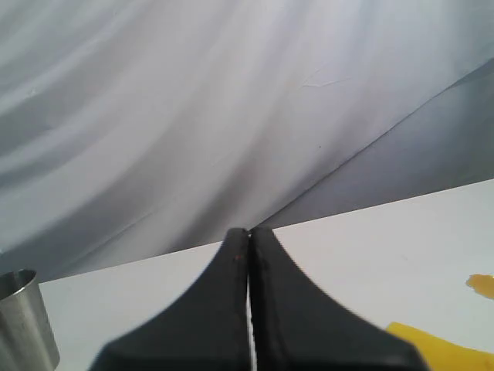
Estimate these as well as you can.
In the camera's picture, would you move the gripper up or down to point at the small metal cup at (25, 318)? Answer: Down, in the image.
